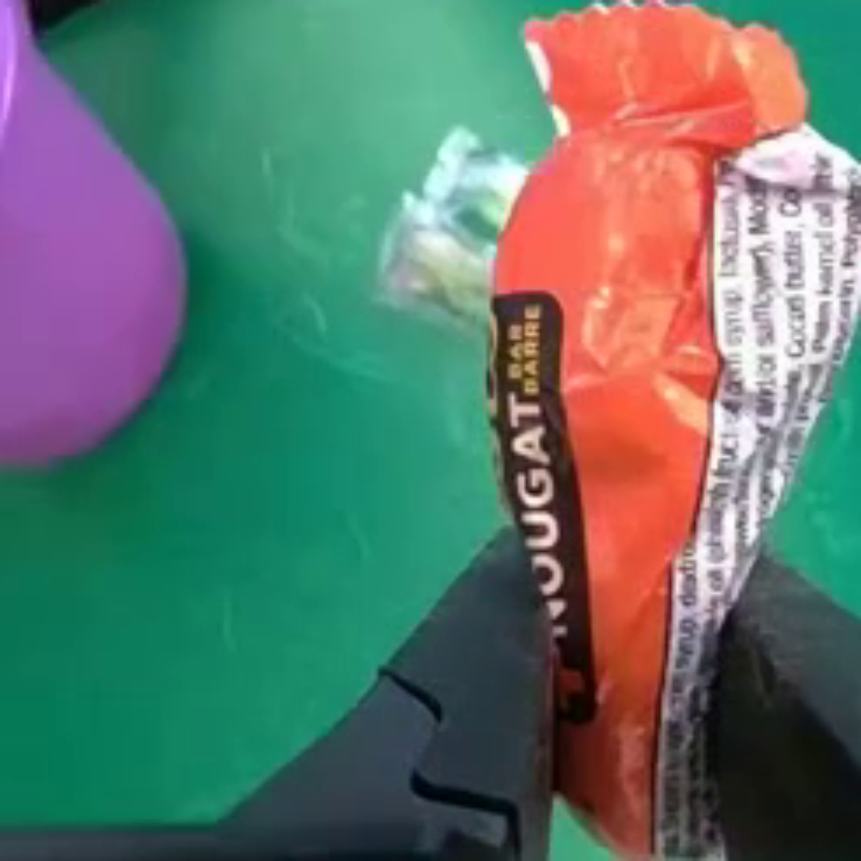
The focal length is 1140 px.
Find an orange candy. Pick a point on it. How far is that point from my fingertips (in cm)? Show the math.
Where the fingertips would meet: pixel (662, 603), depth: about 10.9 cm
Orange candy: pixel (663, 414), depth: about 8.3 cm
Forward = object depth - fingertip depth = 8.3 - 10.9 = -2.6 cm
Right of the fingertips: about -0.2 cm
Down from the fingertips: about -1.8 cm
Total distance = sqrt(forward^2 + right^2 + down^2) = sqrt((-2.6)^2 + (-0.2)^2 + (-1.8)^2) = 3.2 cm
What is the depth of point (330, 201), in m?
0.403
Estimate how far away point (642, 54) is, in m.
0.089
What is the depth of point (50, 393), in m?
0.347
